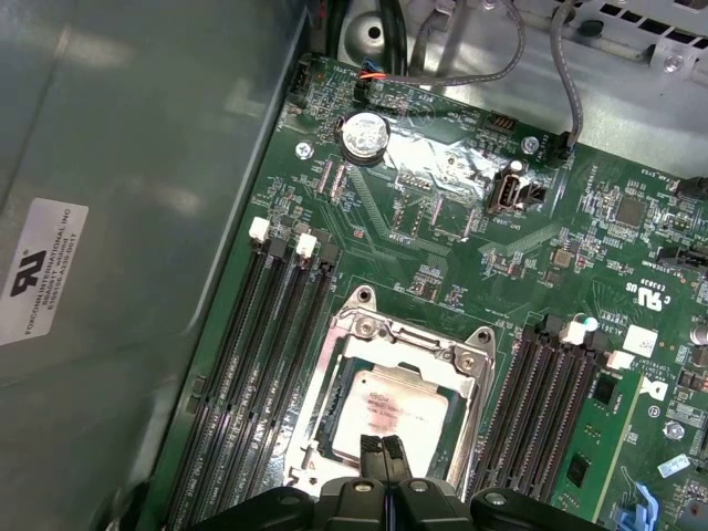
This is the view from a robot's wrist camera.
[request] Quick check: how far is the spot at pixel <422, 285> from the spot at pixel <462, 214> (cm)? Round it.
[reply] 4 cm
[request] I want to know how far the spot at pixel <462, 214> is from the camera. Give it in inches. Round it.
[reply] 8 in
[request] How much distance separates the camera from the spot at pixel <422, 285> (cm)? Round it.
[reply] 19 cm
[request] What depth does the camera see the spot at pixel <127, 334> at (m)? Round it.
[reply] 0.13 m
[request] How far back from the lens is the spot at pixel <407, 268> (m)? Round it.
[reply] 0.19 m
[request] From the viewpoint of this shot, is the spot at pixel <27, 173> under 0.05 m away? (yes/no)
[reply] no
